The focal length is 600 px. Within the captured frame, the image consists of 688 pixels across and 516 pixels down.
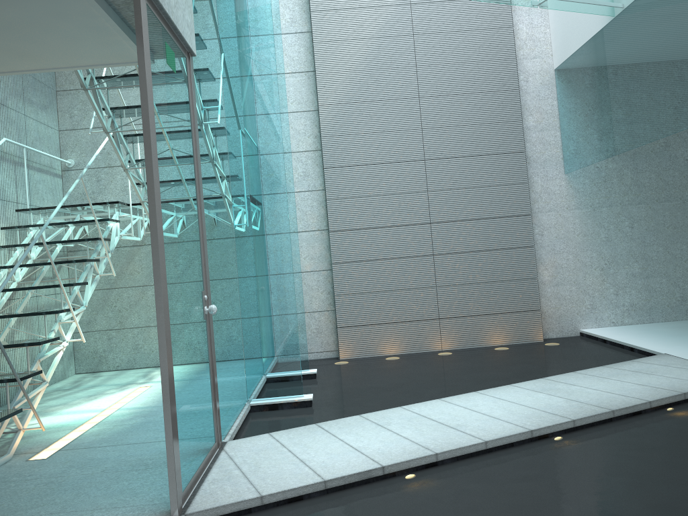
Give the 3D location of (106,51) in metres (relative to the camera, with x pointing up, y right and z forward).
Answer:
(0.90, -1.15, 2.88)

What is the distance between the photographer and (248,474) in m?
2.60

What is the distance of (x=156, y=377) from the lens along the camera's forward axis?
5.30m

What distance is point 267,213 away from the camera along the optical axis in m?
4.07

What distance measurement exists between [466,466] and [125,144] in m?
3.23

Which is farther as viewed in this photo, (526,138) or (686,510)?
(526,138)

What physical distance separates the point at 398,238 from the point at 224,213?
2.44 metres

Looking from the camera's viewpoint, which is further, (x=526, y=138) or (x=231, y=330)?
(x=526, y=138)

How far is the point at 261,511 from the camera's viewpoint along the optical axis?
2346mm

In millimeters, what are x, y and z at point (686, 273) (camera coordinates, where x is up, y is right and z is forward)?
(-361, 3466, 6017)

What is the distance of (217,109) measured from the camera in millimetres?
3811

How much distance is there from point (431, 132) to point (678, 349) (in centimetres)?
285

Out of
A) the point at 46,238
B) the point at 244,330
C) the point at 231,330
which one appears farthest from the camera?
the point at 46,238

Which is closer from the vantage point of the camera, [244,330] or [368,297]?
[244,330]

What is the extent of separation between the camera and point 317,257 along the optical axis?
5956 mm

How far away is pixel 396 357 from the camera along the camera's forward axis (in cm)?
560

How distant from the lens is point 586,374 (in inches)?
156

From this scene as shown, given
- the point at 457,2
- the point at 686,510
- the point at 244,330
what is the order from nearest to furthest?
the point at 686,510, the point at 244,330, the point at 457,2

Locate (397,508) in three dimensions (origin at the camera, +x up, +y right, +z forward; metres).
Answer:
(-1.03, 0.20, 2.26)

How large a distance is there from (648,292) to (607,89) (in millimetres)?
2236

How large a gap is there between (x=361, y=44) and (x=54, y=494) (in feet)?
15.4

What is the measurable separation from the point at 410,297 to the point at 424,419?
2.58 m

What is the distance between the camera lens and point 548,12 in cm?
609
